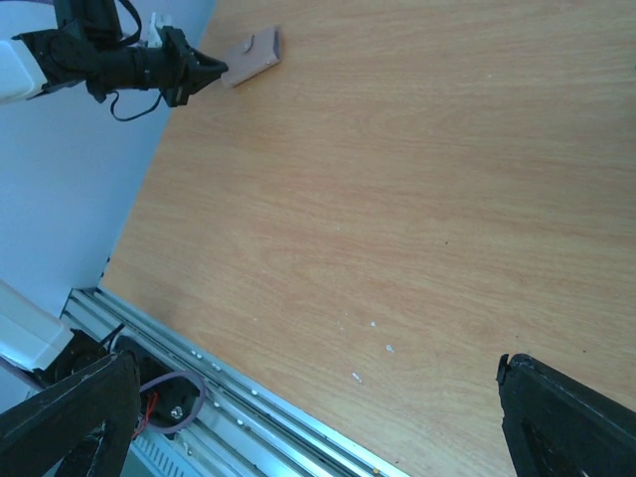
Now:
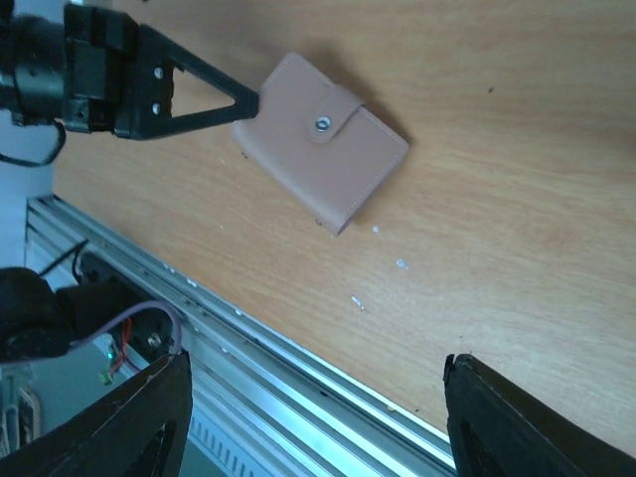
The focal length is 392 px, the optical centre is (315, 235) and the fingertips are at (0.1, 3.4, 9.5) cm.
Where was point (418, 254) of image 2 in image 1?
[401, 342]
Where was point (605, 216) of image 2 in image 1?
[511, 319]
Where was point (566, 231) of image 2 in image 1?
[491, 327]
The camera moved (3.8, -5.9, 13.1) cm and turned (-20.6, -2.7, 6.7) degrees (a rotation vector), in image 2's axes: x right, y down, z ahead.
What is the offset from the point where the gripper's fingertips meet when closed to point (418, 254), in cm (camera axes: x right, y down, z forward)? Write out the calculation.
Same point in image 1: (401, 342)
Lens distortion: small
Without the rotation = (401, 342) rotated by (20.6, 2.7, -6.7) degrees = (422, 187)
Disparity in y = 187 - 254 = -67 px
Pixels from centre = 187 - 235 = -48 px
Depth = (focal length × move down - pixels from centre × move ahead) / disparity = (392 × (-5.9) - (-48) × 13.1) / (-67) = (-2312.8 - (-628.8)) / (-67) = -1684 / (-67) = 25.1 cm
Right of the camera = (x - centre x) × depth / focal length = (418 - 315) × 25.1 / 392 = 6.6 cm
Down from the camera = (y - centre y) × depth / focal length = (254 - 235) × 25.1 / 392 = 1.2 cm
Offset = (right, down, depth) - fingertips = (6.6, 1.2, 25.1) - (0.1, 3.4, 9.5) = (6.5, -2.2, 15.6) cm
Would closing now pinch that exact spot? no
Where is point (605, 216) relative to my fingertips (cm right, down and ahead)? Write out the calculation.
Same point in image 1: (511, 319)
Lens distortion: small
Without the rotation = (511, 319) rotated by (20.6, 2.7, -6.7) degrees = (535, 152)
Disparity in x = 535 - 605 = -70 px
Pixels from centre = 535 - 315 = 220 px
Depth = (focal length × move right - pixels from centre × move ahead) / disparity = (392 × 3.8 - 220 × 13.1) / (-70) = (1489.6 - 2882) / (-70) = -1392.4 / (-70) = 19.9 cm
Right of the camera ≈ 15.0 cm
Down from the camera ≈ -1.0 cm
Offset = (right, down, depth) - fingertips = (15.0, -1.0, 19.9) - (0.1, 3.4, 9.5) = (14.9, -4.4, 10.4) cm
Would closing now pinch that exact spot? no
